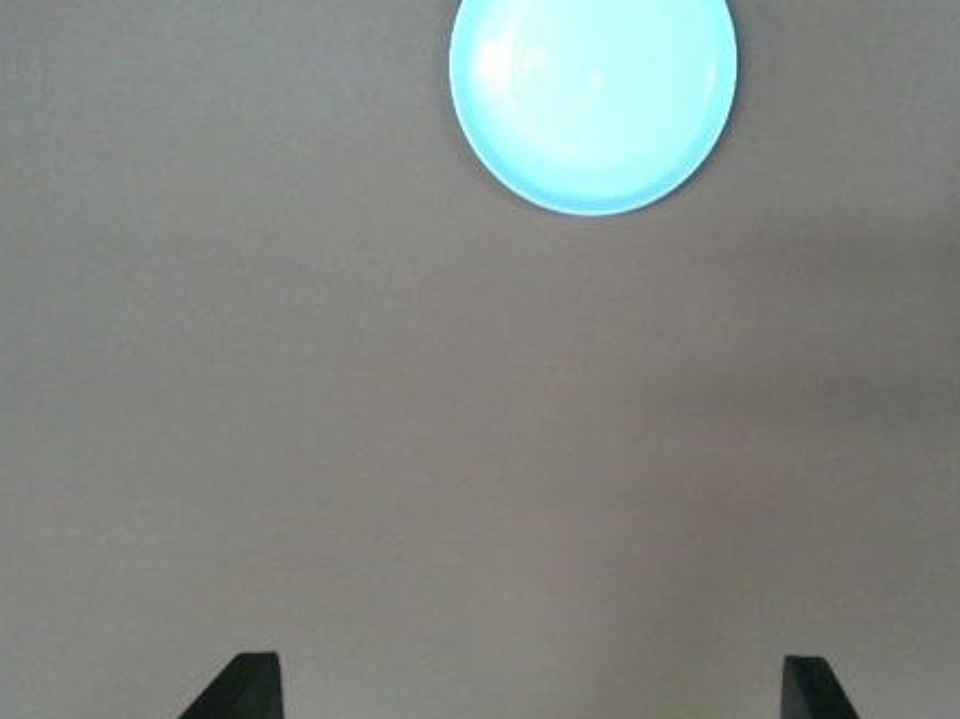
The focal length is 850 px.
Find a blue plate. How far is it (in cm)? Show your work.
Pixel: (595, 31)
Edge pixels: (450, 62), (735, 62)
Apparent span = 735 − 450 = 285 px
True span ≈ 18.4 cm
Depth = focal length × true span ÷ apparent span = 850 × 18.4 ÷ 285 = 54.9 cm
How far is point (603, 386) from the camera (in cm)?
62.5
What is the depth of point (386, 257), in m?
0.60
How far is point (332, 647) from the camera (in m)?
0.70
